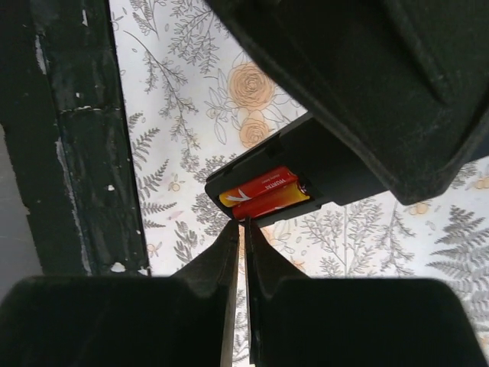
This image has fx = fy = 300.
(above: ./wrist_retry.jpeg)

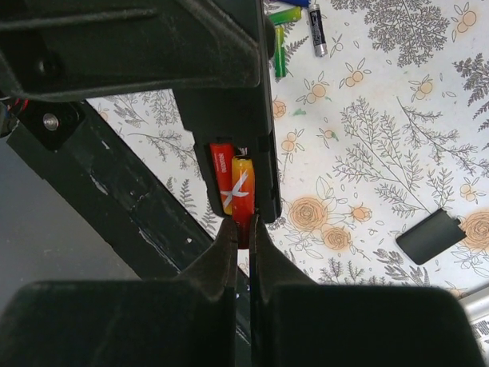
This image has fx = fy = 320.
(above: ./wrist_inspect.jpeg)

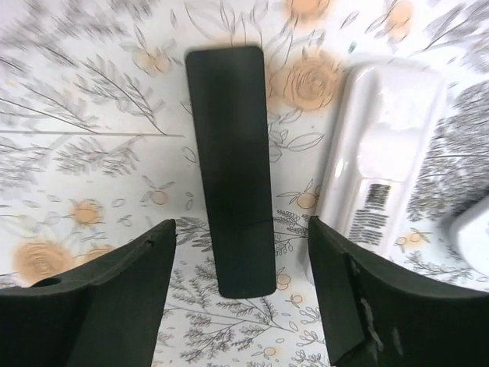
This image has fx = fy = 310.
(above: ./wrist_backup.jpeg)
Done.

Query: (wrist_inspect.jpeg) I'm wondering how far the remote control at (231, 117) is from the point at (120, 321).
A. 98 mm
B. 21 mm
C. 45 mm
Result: A
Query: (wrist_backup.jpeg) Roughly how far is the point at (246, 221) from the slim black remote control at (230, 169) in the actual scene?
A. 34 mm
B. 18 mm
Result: A
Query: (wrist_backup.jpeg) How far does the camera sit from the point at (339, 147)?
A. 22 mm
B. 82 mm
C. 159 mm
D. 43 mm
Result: C
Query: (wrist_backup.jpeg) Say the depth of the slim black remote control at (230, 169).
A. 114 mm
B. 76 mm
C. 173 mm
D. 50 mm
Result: C
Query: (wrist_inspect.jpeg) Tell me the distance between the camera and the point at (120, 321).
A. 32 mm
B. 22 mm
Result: A
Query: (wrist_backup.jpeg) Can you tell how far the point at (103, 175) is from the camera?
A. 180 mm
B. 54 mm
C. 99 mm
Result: A
